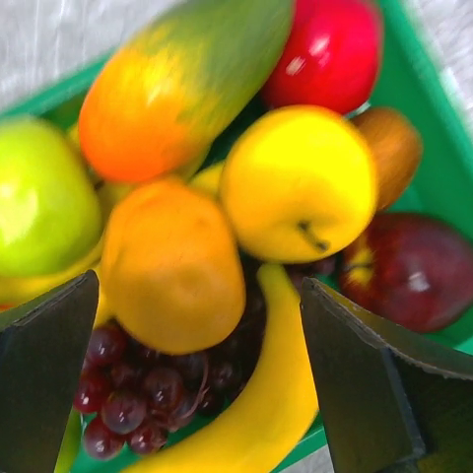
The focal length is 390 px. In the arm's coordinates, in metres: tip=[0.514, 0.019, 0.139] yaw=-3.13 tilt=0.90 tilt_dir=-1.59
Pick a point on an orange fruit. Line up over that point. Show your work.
Orange fruit: at (171, 264)
Where the gripper would land: (198, 282)
Offset right in the image ≈ -0.012 m
Offset up in the image ≈ 0.007 m
Image right, in the arm's axes = (cos(yaw), sin(yaw)) = (cos(-3.13), sin(-3.13)) = (-1.000, -0.012)
Image up, in the arm's axes = (-sin(yaw), cos(yaw)) = (0.012, -1.000)
Move = offset right * image right + offset up * image up = -0.012 * (-1.000, -0.012) + 0.007 * (0.012, -1.000) = (0.012, -0.007) m
New position = tip + move = (0.514, 0.019) + (0.012, -0.007) = (0.526, 0.012) m
Distance to move = sqrt(0.012^2 + (-0.007)^2) = 0.014 m
Already lined up (within 0.02 m)? 0.014 < 0.02, so yes
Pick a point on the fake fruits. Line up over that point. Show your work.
Fake fruits: at (299, 183)
Where the gripper would land: (198, 282)
Offset right in the image ≈ 0.045 m
Offset up in the image ≈ 0.044 m
Image right, in the arm's axes = (cos(yaw), sin(yaw)) = (cos(-3.13), sin(-3.13)) = (-1.000, -0.012)
Image up, in the arm's axes = (-sin(yaw), cos(yaw)) = (0.012, -1.000)
Move = offset right * image right + offset up * image up = 0.045 * (-1.000, -0.012) + 0.044 * (0.012, -1.000) = (-0.044, -0.045) m
New position = tip + move = (0.514, 0.019) + (-0.044, -0.045) = (0.470, -0.026) m
Distance to move = sqrt((-0.044)^2 + (-0.045)^2) = 0.063 m
Already lined up (within 0.02 m)? 0.063 >= 0.02, so no
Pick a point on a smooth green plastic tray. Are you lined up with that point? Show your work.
Smooth green plastic tray: at (451, 128)
Where the gripper would land: (198, 282)
Offset right in the image ≈ 0.143 m
Offset up in the image ≈ 0.083 m
Image right, in the arm's axes = (cos(yaw), sin(yaw)) = (cos(-3.13), sin(-3.13)) = (-1.000, -0.012)
Image up, in the arm's axes = (-sin(yaw), cos(yaw)) = (0.012, -1.000)
Move = offset right * image right + offset up * image up = 0.143 * (-1.000, -0.012) + 0.083 * (0.012, -1.000) = (-0.142, -0.085) m
New position = tip + move = (0.514, 0.019) + (-0.142, -0.085) = (0.372, -0.066) m
Distance to move = sqrt((-0.142)^2 + (-0.085)^2) = 0.165 m
Lined up (within 0.02 m)? 0.165 >= 0.02, so no
